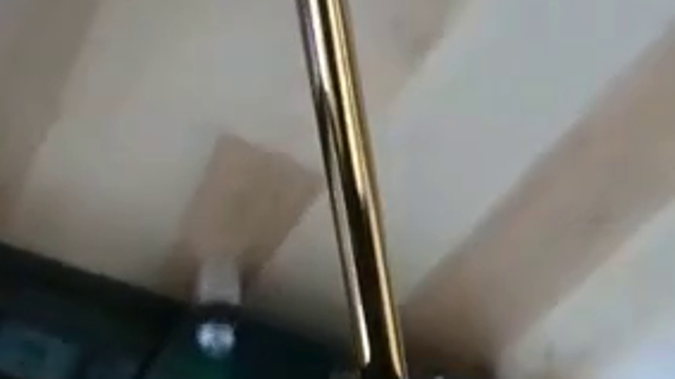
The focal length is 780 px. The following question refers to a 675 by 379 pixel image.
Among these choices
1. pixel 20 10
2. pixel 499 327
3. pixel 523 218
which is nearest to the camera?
pixel 20 10

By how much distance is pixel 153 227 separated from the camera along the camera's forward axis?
0.200 metres

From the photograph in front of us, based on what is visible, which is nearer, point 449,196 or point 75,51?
point 75,51

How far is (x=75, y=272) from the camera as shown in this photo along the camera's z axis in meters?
0.205

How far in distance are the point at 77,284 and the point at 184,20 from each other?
0.080 m

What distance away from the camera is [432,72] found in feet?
0.593

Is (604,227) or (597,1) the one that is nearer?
(597,1)

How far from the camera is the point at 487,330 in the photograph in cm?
23.9

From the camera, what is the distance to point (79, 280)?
0.204 meters

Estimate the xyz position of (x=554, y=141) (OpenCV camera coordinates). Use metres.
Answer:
(0.054, -0.011, 0.196)

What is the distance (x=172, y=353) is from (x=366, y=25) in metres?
0.097

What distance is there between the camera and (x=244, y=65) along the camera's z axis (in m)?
0.175

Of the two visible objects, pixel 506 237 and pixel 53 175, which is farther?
pixel 506 237

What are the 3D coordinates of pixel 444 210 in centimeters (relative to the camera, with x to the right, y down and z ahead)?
(2.8, 0.6, 20.7)

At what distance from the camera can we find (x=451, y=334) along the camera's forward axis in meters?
0.239

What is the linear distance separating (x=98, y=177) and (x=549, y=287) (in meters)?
0.132

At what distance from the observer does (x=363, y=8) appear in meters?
0.169

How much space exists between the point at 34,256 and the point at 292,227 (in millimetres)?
68

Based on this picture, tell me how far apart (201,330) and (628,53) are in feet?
0.403

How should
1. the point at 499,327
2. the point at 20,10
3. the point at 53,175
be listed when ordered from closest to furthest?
the point at 20,10 → the point at 53,175 → the point at 499,327

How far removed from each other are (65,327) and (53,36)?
0.238 ft

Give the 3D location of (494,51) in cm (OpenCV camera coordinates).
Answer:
(3.5, -3.1, 17.9)

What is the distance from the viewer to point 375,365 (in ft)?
0.325
